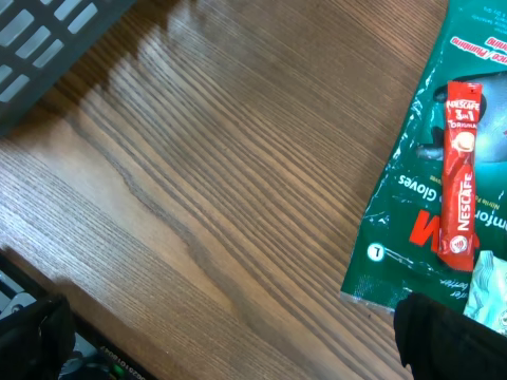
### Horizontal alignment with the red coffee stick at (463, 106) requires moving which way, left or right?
right

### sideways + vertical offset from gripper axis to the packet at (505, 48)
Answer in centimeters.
right 22.4, then up 5.4

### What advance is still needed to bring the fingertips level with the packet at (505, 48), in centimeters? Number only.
24.0

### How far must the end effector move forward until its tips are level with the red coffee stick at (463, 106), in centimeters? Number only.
21.4

